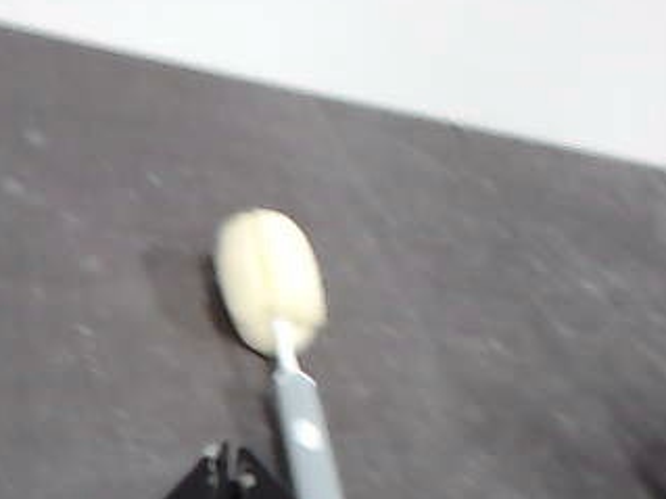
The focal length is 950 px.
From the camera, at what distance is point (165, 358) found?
1.510ft

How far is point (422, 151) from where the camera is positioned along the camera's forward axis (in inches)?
33.03

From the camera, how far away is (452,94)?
35.69 inches

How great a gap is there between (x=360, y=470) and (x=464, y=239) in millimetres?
303

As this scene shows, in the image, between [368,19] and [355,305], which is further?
[368,19]

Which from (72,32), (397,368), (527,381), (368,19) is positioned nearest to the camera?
(397,368)

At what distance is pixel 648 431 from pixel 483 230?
8.41 inches

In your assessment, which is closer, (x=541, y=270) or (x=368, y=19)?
(x=541, y=270)

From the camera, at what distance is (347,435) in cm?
46.3

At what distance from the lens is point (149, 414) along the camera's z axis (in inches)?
16.54

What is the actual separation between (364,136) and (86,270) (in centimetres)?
37.2

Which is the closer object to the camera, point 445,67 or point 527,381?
point 527,381

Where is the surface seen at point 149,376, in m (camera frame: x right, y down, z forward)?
(-0.087, 0.061, 0.444)

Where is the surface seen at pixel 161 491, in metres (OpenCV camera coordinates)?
(-0.070, 0.100, 0.382)

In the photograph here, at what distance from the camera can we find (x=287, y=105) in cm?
81.8

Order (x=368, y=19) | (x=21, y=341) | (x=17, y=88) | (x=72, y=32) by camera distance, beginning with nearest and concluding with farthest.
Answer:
(x=21, y=341) < (x=17, y=88) < (x=72, y=32) < (x=368, y=19)

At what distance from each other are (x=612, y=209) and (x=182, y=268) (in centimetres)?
48.0

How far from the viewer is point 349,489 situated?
0.430 meters

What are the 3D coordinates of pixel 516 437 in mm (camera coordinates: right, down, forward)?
(98, 101, 521)

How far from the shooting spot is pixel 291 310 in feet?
1.581

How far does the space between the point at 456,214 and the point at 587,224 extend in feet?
0.465

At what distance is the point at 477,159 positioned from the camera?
0.868 meters

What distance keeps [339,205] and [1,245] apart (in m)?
0.268
